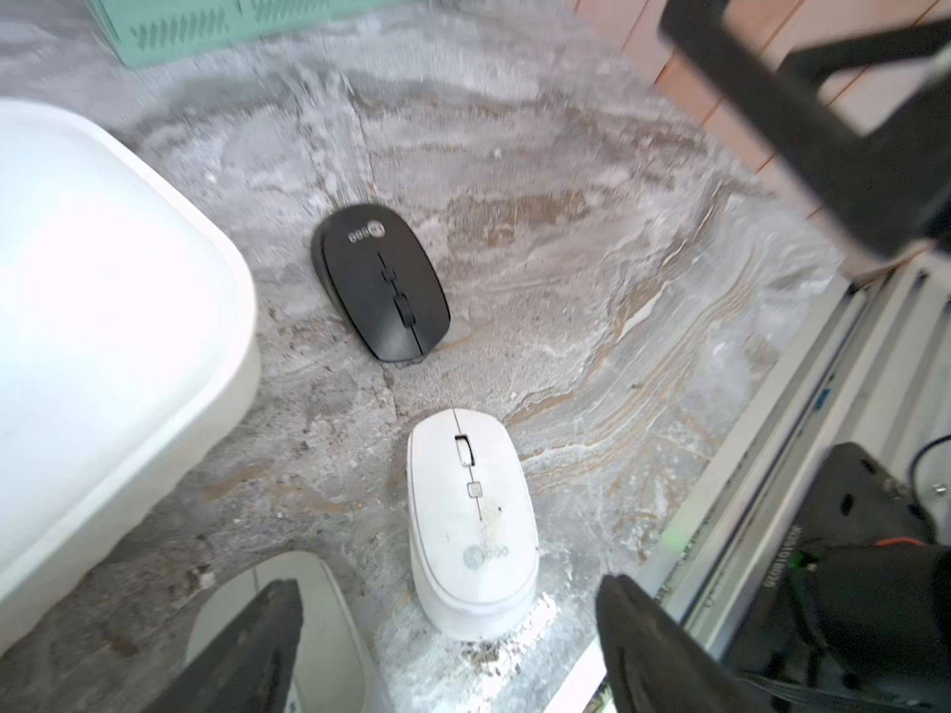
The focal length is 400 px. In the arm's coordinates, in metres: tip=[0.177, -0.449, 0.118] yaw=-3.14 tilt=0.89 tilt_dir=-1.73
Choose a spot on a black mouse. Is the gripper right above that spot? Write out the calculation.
Black mouse: pixel (383, 283)
Spot straight below the gripper: (409, 571)
Error right in the image ≈ -0.021 m
Error up in the image ≈ 0.129 m
Image right, in the arm's axes = (cos(yaw), sin(yaw)) = (cos(-3.14), sin(-3.14)) = (-1.000, -0.002)
Image up, in the arm's axes = (-sin(yaw), cos(yaw)) = (0.002, -1.000)
Move = error right × image right + error up × image up = -0.021 × (-1.000, -0.002) + 0.129 × (0.002, -1.000) = (0.021, -0.129) m
New position = tip + move = (0.177, -0.449) + (0.021, -0.129) = (0.198, -0.578) m
Distance to move = √(0.021² + (-0.129)²) = 0.131 m
Lined up (within 0.02 m)? 0.131 ≥ 0.02, so no
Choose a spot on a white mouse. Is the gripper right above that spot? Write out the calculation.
White mouse: pixel (471, 524)
Spot straight below the gripper: (409, 571)
Error right in the image ≈ 0.025 m
Error up in the image ≈ 0.018 m
Image right, in the arm's axes = (cos(yaw), sin(yaw)) = (cos(-3.14), sin(-3.14)) = (-1.000, -0.002)
Image up, in the arm's axes = (-sin(yaw), cos(yaw)) = (0.002, -1.000)
Move = error right × image right + error up × image up = 0.025 × (-1.000, -0.002) + 0.018 × (0.002, -1.000) = (-0.025, -0.018) m
New position = tip + move = (0.177, -0.449) + (-0.025, -0.018) = (0.152, -0.467) m
Distance to move = √((-0.025)² + (-0.018)²) = 0.031 m
Lined up (within 0.02 m)? 0.031 ≥ 0.02, so no
